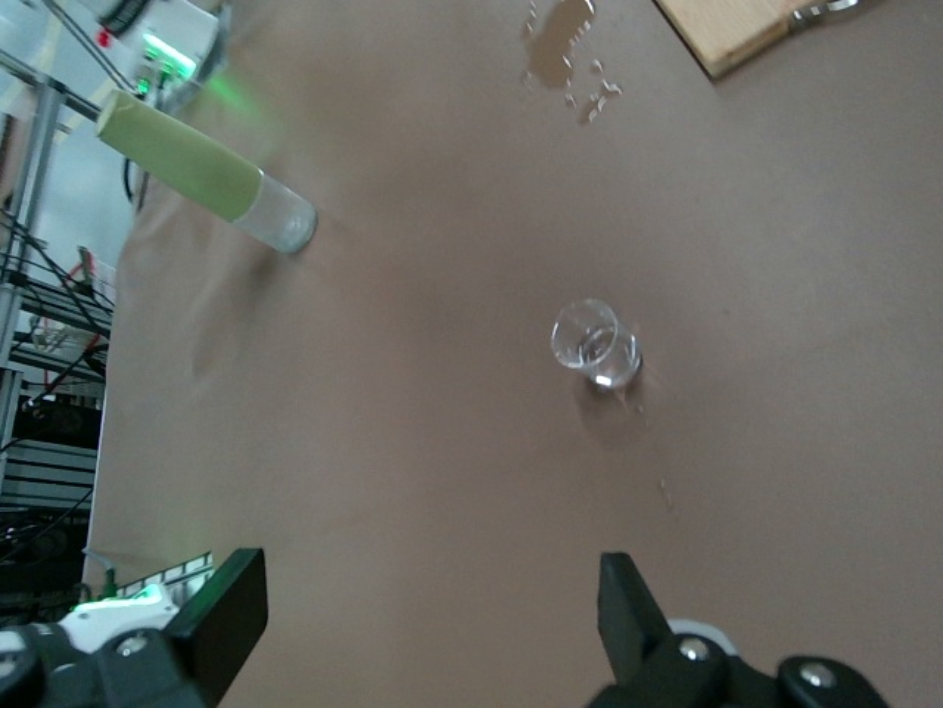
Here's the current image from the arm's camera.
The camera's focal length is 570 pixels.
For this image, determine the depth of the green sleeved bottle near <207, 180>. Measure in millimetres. 593
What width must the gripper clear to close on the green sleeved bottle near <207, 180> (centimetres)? 6.6
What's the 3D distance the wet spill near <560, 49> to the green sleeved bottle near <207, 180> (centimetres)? 38.6
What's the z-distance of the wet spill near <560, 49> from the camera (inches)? 22.2
